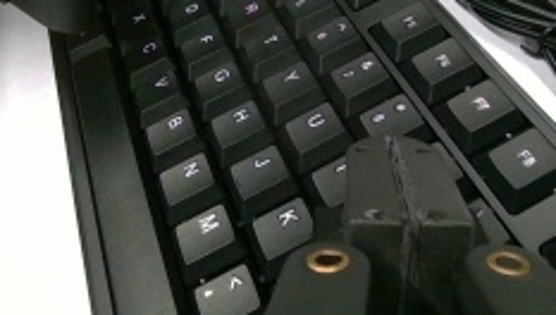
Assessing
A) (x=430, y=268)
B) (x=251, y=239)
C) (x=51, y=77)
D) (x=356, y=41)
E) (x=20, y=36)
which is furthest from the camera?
(x=20, y=36)

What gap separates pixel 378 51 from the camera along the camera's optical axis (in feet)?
0.51

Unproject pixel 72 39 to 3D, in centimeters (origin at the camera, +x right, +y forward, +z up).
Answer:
(-7.6, 20.1, 4.4)

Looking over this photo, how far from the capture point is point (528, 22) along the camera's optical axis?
154 mm

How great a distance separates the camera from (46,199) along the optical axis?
18.3cm

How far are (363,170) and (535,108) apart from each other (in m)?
0.07

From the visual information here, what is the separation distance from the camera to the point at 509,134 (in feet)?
0.42

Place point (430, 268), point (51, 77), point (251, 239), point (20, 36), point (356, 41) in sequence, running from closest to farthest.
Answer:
1. point (430, 268)
2. point (251, 239)
3. point (356, 41)
4. point (51, 77)
5. point (20, 36)

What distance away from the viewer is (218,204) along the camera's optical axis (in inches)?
5.62

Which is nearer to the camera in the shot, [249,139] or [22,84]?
[249,139]

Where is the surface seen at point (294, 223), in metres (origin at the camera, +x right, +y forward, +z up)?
(0.004, 0.130, -0.016)

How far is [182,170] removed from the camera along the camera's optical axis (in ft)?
0.49

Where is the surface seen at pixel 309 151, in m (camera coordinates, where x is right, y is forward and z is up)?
(0.009, 0.141, 0.002)

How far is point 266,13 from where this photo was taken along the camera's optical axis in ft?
0.58

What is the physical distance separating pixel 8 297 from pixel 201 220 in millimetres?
70

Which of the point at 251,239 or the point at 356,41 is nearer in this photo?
the point at 251,239

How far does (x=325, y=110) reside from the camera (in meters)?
0.15

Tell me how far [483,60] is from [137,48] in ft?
0.38

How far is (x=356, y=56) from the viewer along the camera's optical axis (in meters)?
0.16

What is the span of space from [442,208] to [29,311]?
0.14m

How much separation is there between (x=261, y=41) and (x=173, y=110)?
0.117ft

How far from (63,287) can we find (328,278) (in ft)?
0.40

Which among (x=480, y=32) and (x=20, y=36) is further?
(x=20, y=36)
